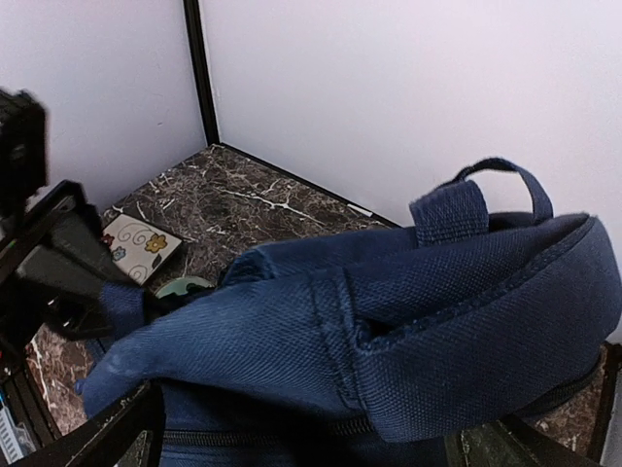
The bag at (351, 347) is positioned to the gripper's right.
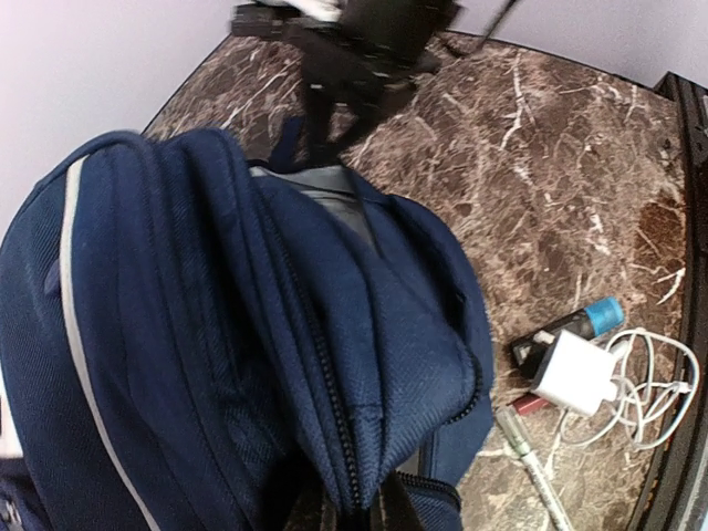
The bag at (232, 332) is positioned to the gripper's left.
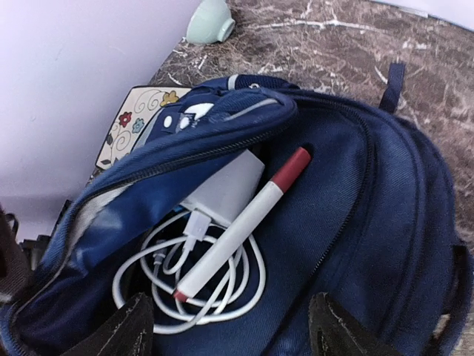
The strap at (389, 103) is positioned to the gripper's right.
